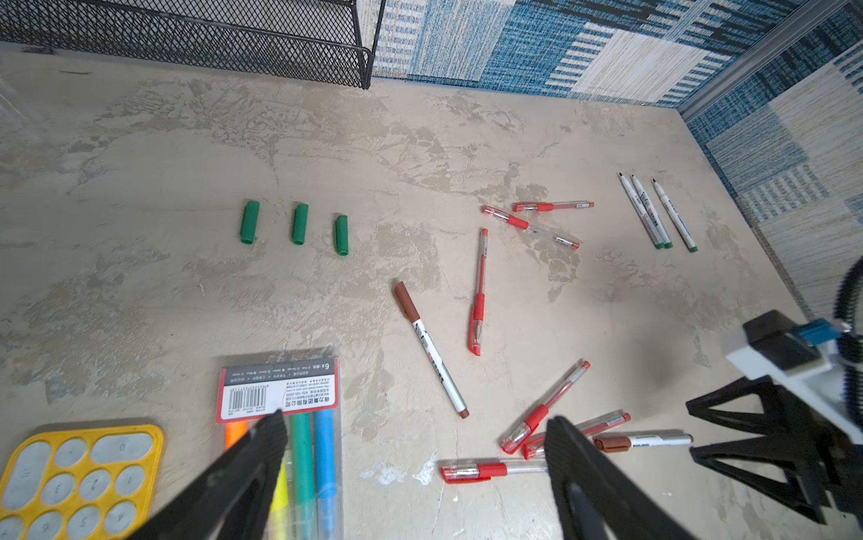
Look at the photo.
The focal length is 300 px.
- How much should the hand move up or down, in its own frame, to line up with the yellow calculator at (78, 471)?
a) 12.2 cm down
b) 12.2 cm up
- a)
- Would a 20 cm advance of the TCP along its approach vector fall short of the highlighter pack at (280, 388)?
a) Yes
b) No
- b)
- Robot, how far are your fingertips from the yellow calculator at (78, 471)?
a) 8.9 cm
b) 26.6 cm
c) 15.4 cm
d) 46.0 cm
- b)
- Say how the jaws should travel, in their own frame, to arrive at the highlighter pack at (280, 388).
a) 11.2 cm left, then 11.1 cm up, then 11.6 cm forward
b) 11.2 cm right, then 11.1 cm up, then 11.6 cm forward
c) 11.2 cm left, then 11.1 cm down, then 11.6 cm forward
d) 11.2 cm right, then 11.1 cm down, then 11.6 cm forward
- c)
